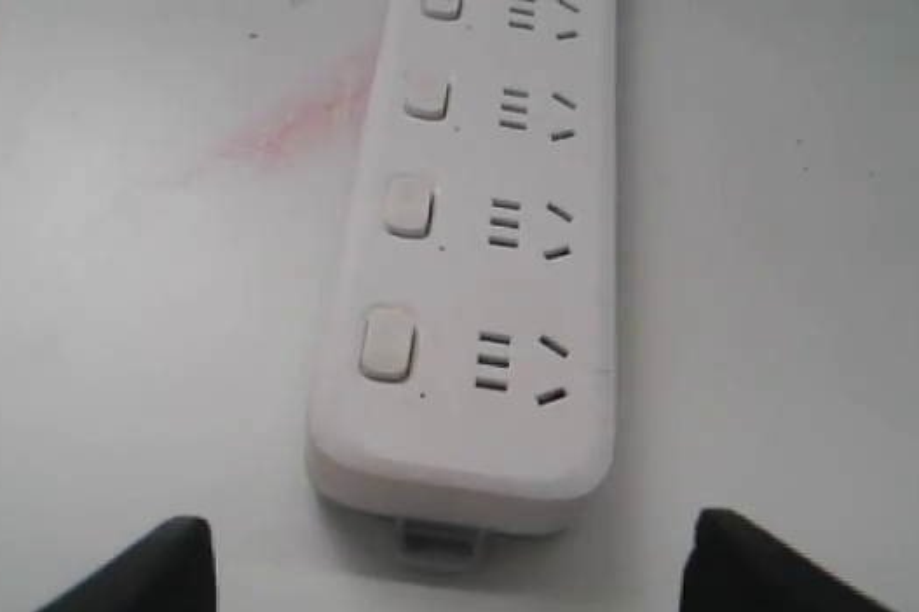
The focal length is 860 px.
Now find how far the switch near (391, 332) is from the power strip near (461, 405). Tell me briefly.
Estimated: 0.9 in.

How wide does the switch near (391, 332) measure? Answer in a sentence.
I'd estimate 0.4 in.

